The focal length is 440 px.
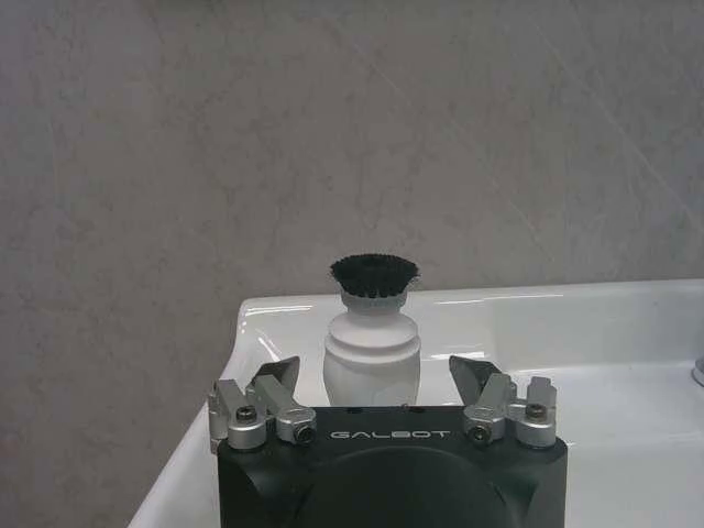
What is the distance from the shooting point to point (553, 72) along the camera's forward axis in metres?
0.34

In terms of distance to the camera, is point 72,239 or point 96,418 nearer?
point 72,239

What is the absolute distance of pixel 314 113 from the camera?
1.150ft

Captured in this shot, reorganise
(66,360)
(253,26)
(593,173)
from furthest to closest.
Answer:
(66,360) > (593,173) > (253,26)

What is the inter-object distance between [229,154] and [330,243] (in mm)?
112

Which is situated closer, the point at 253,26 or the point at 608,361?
the point at 253,26

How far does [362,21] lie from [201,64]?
0.428 feet

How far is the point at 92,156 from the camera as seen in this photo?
359mm

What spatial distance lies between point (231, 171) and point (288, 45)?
0.11 metres

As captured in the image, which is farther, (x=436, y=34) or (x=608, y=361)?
(x=608, y=361)

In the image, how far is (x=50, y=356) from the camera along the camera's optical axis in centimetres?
40.7

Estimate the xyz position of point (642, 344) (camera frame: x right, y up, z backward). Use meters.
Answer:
(0.250, -0.065, -0.372)

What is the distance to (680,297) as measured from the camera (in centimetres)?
37.3

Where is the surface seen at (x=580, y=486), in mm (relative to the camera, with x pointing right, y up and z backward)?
(153, -147, -291)

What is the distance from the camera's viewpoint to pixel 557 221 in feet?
1.23

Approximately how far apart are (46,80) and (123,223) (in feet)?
0.41

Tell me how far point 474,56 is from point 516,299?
201mm

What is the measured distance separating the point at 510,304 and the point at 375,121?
0.627 feet

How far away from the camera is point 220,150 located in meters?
0.36

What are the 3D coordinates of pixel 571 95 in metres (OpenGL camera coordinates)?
(0.176, 0.140, -0.347)

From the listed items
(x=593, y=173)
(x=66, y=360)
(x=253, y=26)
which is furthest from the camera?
(x=66, y=360)

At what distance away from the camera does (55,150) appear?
358mm

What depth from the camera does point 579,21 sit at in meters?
0.33
